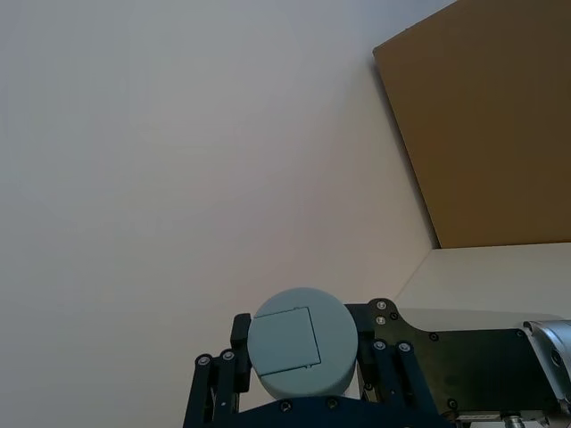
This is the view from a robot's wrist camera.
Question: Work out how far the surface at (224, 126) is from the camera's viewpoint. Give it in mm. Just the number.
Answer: 540

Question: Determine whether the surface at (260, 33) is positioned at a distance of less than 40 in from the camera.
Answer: yes

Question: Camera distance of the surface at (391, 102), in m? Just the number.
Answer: 0.861

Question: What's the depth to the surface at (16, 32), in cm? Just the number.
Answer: 36.8

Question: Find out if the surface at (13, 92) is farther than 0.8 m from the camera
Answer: no

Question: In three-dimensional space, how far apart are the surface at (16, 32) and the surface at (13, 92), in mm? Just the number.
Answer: 64

